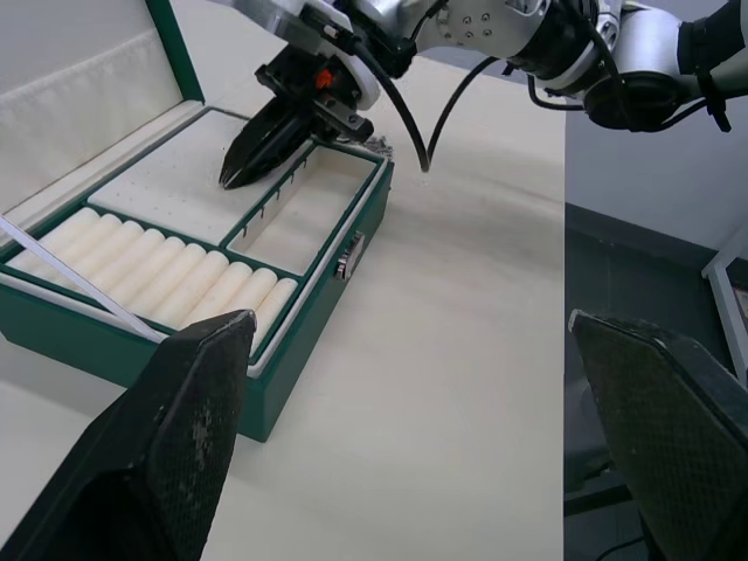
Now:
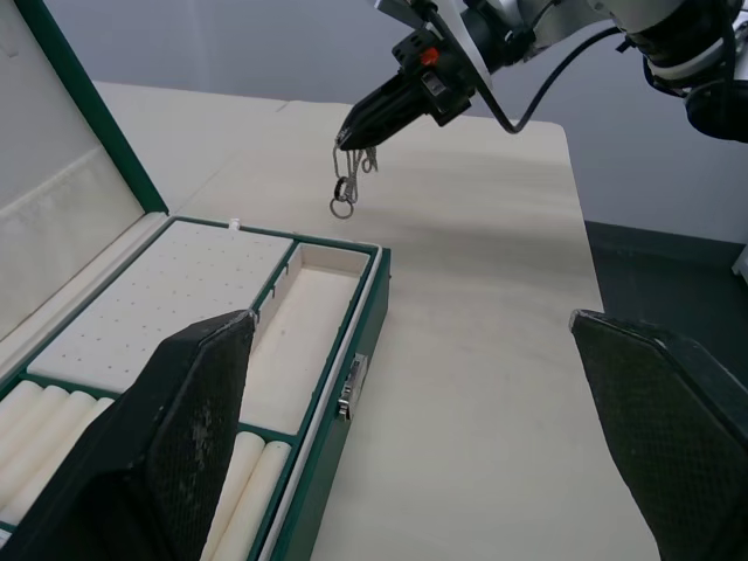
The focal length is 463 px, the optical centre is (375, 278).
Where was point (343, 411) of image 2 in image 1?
[340, 270]
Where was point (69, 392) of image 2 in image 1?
[123, 221]
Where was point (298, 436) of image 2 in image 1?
[303, 278]
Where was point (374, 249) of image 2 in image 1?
[381, 159]
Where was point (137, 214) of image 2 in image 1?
[177, 99]
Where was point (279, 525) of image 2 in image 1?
[286, 328]
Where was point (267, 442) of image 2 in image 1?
[279, 278]
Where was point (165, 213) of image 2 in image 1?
[201, 102]
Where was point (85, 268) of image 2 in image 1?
[132, 134]
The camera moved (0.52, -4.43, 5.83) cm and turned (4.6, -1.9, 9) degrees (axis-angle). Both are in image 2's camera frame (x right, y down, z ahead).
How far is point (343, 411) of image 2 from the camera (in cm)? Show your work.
Match in image 1: (340, 270)
Lens distortion: small
With the camera's turn undone = (340, 270) rotated by (-4.6, 1.9, -9) degrees = (357, 311)
Parallax in y = 311 − 411 = -100 px
Pixels from centre = 311 − 278 = 33 px
Depth = (focal length × move down − pixels from centre × move ahead) ÷ parallax = (463 × (-4.43) − 33 × 5.83) ÷ (-100) = (-2051.09 − 192.39) ÷ (-100) = -2243.48 ÷ (-100) = 22.4 cm
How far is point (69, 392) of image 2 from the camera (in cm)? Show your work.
Match in image 1: (123, 221)
Lens distortion: small
With the camera's turn undone = (123, 221) rotated by (-4.6, 1.9, -9) degrees = (140, 297)
Parallax in y = 297 − 392 = -95 px
Pixels from centre = 297 − 278 = 19 px
Depth = (focal length × move down − pixels from centre × move ahead) ÷ parallax = (463 × (-4.43) − 19 × 5.83) ÷ (-95) = (-2051.09 − 110.77) ÷ (-95) = -2161.86 ÷ (-95) = 22.8 cm
